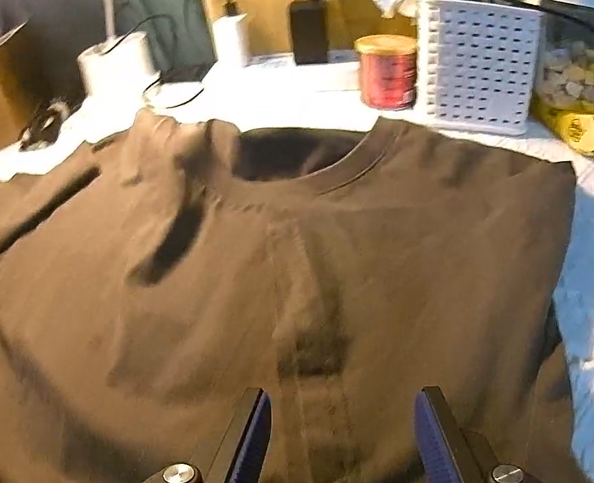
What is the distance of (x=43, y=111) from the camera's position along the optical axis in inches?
18.29

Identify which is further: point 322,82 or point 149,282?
point 322,82

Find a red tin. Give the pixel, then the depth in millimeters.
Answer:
[388,71], 330 millimeters

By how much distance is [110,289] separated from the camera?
22.6cm

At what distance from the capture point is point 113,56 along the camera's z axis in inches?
16.86

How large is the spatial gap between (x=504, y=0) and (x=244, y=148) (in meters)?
0.224

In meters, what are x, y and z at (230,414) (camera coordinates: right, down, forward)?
(-0.030, 0.073, 0.162)

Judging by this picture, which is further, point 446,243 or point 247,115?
point 247,115

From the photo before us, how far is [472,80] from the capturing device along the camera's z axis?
284 mm

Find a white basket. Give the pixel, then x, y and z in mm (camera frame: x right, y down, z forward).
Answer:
[479,63], at (135, -142, 272)

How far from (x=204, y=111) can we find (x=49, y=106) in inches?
11.00

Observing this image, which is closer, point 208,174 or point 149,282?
point 149,282

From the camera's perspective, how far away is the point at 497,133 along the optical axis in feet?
1.003

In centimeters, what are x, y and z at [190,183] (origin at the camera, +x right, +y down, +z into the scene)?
(-7.1, -4.0, 26.6)

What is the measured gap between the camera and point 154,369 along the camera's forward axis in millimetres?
184

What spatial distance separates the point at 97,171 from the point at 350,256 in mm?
246

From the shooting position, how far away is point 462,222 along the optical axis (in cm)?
21.9

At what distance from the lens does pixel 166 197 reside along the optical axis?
0.855ft

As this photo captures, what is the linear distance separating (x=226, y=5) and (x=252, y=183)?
250 millimetres
